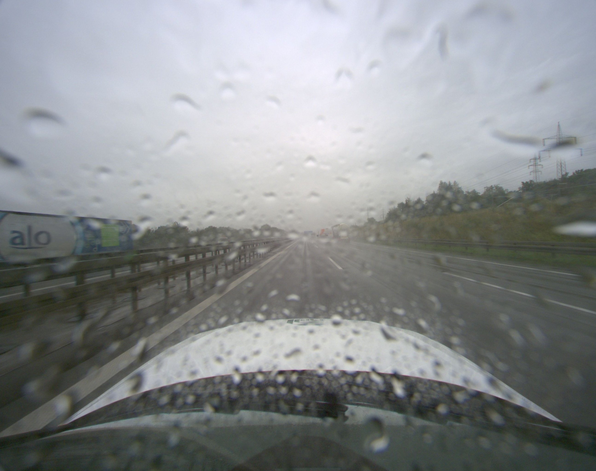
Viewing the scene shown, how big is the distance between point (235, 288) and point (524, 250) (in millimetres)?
15602

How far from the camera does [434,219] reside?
34.8 m

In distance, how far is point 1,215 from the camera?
13.2 m

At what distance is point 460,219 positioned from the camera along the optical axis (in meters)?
27.9

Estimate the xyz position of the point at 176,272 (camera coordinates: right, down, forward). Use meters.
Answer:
(-3.85, 1.16, 6.85)

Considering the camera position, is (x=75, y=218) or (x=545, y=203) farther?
(x=545, y=203)

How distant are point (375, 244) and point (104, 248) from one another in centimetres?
3836

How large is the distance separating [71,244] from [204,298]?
62.9 ft

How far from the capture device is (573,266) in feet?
32.6

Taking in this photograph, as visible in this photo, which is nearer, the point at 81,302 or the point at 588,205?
the point at 81,302

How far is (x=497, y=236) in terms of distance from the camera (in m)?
18.8

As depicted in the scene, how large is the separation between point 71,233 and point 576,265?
1211 inches

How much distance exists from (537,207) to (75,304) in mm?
29284

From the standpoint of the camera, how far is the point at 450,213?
32.1m

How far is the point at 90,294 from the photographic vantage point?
413cm

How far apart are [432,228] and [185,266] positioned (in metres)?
30.3

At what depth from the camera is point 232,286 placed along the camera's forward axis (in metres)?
6.85

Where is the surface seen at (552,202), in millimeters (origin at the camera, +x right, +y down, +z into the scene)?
(21224, -2664, 18901)

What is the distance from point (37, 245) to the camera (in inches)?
586

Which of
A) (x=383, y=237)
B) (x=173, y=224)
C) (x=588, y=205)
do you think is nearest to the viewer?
(x=588, y=205)

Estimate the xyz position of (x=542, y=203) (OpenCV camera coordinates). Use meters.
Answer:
(20.98, -2.67, 19.42)

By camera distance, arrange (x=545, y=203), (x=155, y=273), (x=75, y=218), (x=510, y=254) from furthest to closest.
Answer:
1. (x=545, y=203)
2. (x=75, y=218)
3. (x=510, y=254)
4. (x=155, y=273)

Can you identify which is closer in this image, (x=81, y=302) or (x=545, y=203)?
(x=81, y=302)
